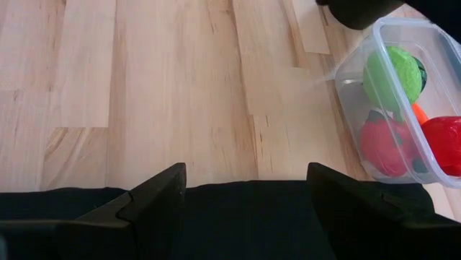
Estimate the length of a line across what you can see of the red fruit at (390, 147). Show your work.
Physical span ≈ 5.7 cm
Opposite edges: (361, 133), (413, 158)
Span in pixels = √((413 − 361)² + (158 − 133)²) = 58 px
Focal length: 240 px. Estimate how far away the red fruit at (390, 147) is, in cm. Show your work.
Depth = focal length × physical span / span in pixels = 240 × 5.7 / 58 = 23.6 cm
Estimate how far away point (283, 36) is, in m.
0.308
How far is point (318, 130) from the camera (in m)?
0.274
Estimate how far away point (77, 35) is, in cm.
23.0
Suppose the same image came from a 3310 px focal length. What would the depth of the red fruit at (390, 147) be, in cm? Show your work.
Depth = focal length × physical span / span in pixels = 3310 × 5.7 / 58 = 325.3 cm
